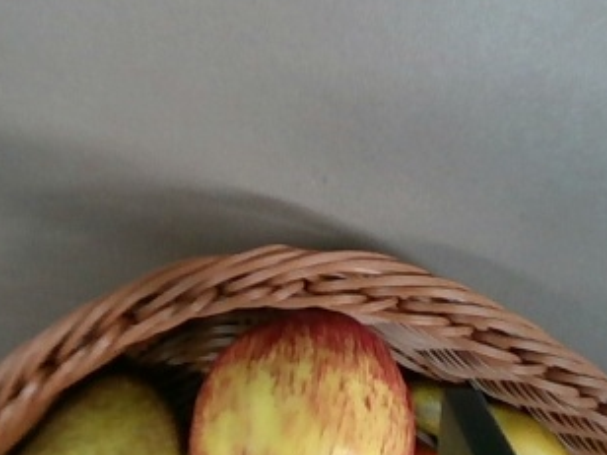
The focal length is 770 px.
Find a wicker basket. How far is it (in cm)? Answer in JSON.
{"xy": [414, 304], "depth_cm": 23.5}
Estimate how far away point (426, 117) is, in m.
0.282
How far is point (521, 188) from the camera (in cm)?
29.0
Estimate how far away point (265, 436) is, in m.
0.218
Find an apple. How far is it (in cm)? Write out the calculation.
Position in the image: (296, 430)
Opposite edges: (190, 429), (414, 429)
Size in the image = 414 − 190 = 224 px
Physical size ≈ 6.8 cm
Depth = focal length × physical size ÷ size in the image = 770 × 6.8 ÷ 224 = 23.4 cm
